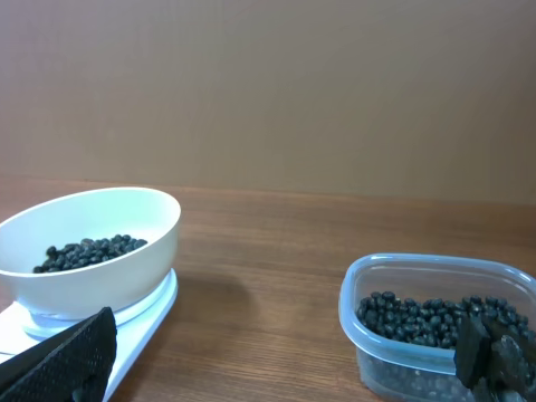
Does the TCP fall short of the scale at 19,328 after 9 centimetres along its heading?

Yep

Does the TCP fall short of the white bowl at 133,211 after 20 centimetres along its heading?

Yep

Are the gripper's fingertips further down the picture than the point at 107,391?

Nope

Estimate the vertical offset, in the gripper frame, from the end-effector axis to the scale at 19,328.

Down 0.168 metres

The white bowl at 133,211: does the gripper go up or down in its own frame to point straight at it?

Down

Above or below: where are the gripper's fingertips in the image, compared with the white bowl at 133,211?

Below

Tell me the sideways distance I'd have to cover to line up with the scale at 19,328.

Left 0.246 metres

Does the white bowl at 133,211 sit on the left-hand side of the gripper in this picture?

Yep

